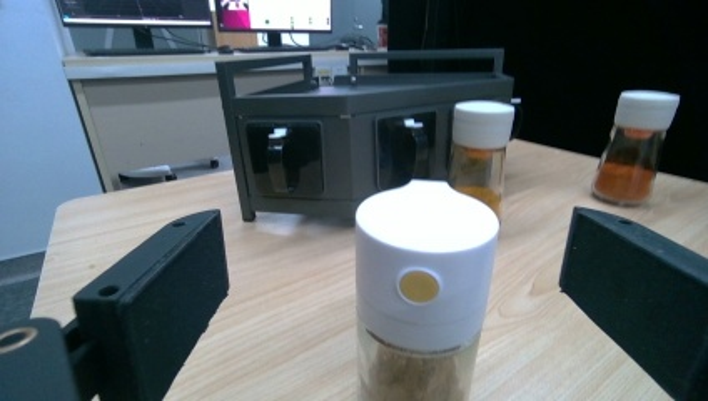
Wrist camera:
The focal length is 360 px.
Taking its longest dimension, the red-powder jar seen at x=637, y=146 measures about 6.3 inches.
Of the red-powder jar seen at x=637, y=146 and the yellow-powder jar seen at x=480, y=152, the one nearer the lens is the yellow-powder jar.
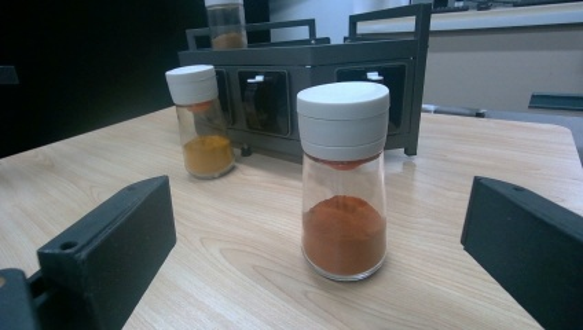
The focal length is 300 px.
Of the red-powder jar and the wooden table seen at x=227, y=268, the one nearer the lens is the red-powder jar.
